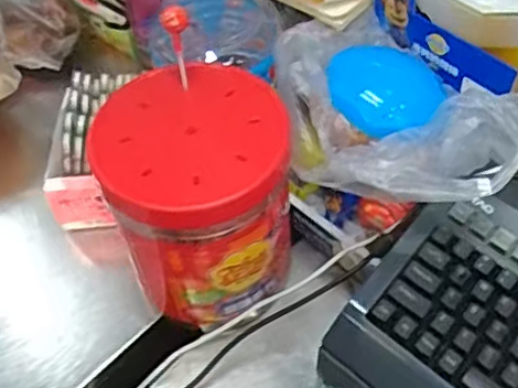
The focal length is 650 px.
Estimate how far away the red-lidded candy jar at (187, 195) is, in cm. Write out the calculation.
Edges: (197, 63), (198, 328)
Actual size ≈ 22.7 cm
Size in the image = √((198 − 197)² + (328 − 63)²) = 265 px
Depth = focal length × actual size / size in the image = 650 × 22.7 / 265 = 55.7 cm
